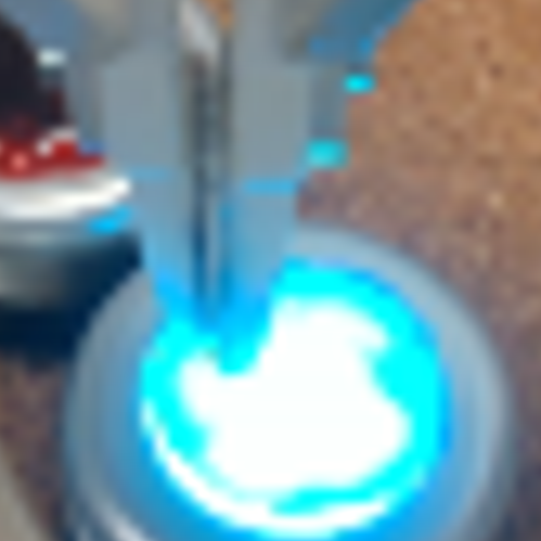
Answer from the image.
**The point at <83, 457>: less than 300 millimeters from camera?**
yes

**Is the point at <96, 457> more distant from the camera than 90 millimeters?**
yes

**Which is at less depth: the point at <83, 264> or the point at <96, 521>?**
the point at <96, 521>

**Using depth, how far is the point at <83, 457> from the point at <57, 495>?**
about 39 millimeters

**How far would I have to move to get from the point at <354, 328> to the point at <83, 264> in a straight line?**
about 51 millimeters

**If you stretched a string from the point at <444, 302> straight to the point at <96, 457>, how long would it be?**
about 57 millimeters

**I want to know how far the point at <354, 328> is from the camera.**
about 196 millimeters

